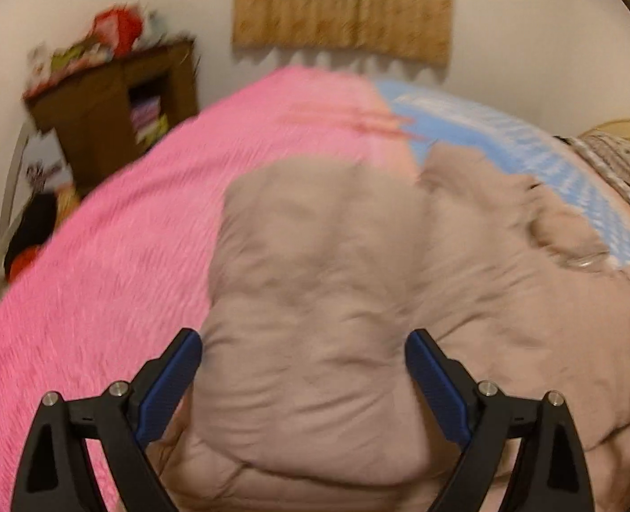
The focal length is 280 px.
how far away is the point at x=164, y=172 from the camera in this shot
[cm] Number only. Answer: 29.3
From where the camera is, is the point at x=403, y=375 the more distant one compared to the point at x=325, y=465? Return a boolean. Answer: true
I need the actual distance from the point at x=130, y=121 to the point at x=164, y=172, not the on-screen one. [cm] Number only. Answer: 129.7
